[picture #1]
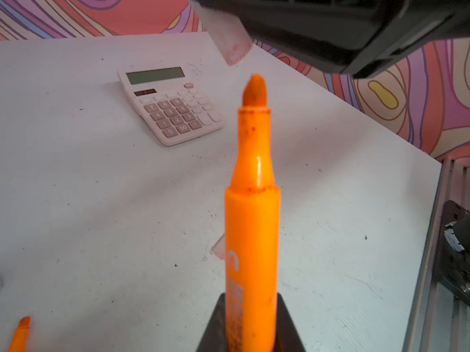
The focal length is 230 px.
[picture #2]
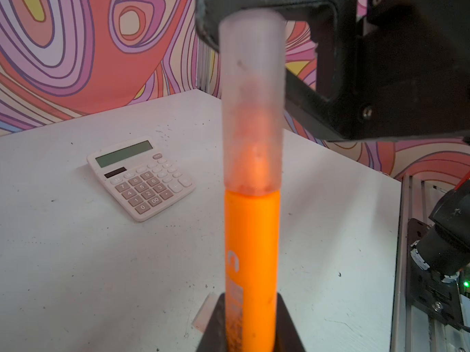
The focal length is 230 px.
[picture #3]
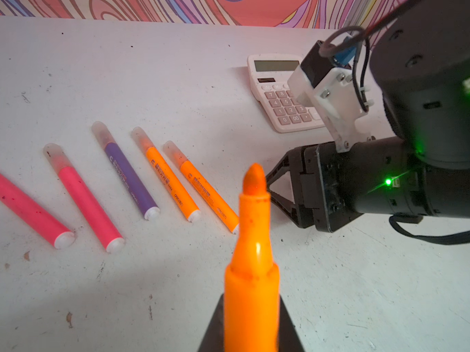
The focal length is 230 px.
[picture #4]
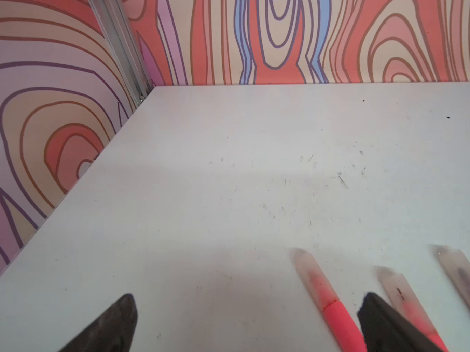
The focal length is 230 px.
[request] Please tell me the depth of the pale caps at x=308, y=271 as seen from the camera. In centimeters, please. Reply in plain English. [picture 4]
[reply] It's about 17.2 cm away.
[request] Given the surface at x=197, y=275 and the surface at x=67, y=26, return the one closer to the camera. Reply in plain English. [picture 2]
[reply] I'd say the surface at x=197, y=275.
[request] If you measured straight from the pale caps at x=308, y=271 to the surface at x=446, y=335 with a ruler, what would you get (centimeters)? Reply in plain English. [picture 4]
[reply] About 9.1 cm, straight-line.
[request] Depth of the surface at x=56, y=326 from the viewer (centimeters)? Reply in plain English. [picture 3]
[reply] Maybe 17.4 cm.
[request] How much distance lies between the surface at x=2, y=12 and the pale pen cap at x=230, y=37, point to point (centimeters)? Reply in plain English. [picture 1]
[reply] Straight line: 54.8 cm.
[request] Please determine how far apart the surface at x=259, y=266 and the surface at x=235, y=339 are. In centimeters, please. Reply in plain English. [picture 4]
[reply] Straight line: 5.1 cm.
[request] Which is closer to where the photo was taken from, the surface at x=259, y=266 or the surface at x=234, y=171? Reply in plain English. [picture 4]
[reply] the surface at x=259, y=266
